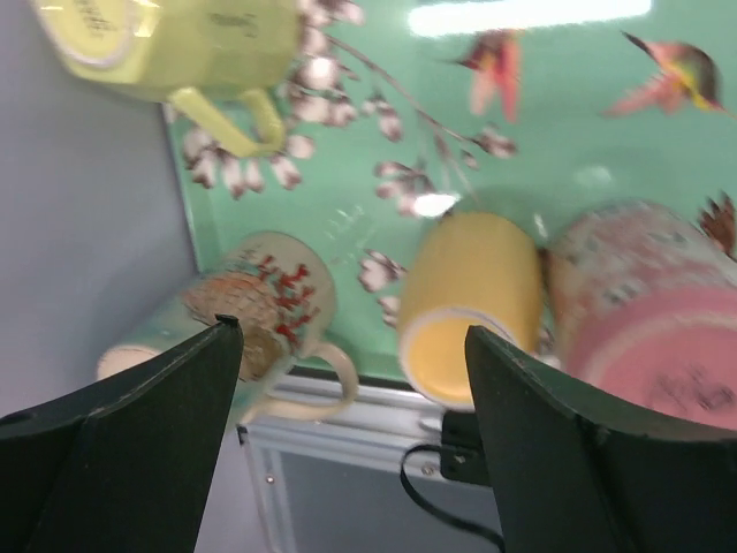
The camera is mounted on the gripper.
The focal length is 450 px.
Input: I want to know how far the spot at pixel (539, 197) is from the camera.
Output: Approximately 26 centimetres.
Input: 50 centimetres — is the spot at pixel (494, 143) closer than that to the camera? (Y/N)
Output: Y.
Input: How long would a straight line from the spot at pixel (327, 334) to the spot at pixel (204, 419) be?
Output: Approximately 23 centimetres.
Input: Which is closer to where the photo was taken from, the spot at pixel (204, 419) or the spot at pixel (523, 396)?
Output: The spot at pixel (523, 396).
